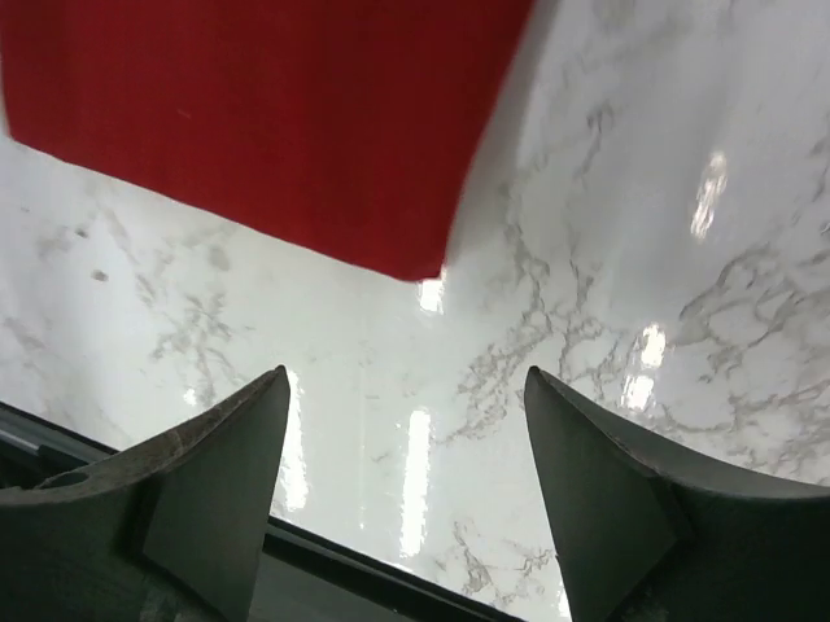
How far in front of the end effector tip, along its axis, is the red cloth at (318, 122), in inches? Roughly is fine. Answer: 4 inches.
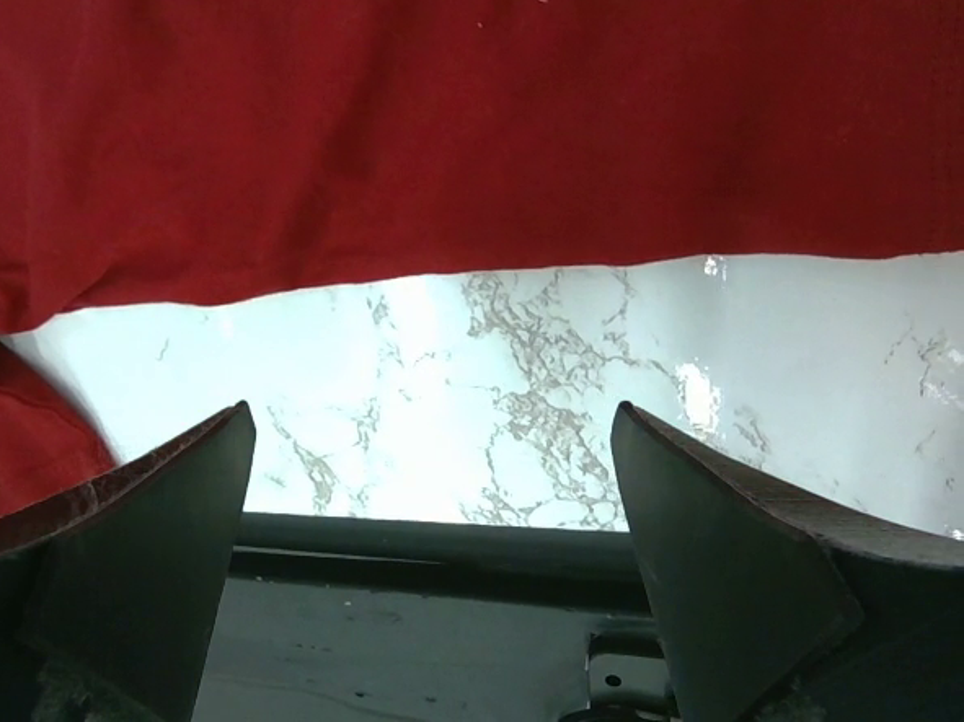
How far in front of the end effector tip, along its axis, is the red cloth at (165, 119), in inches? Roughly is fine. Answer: 5 inches.
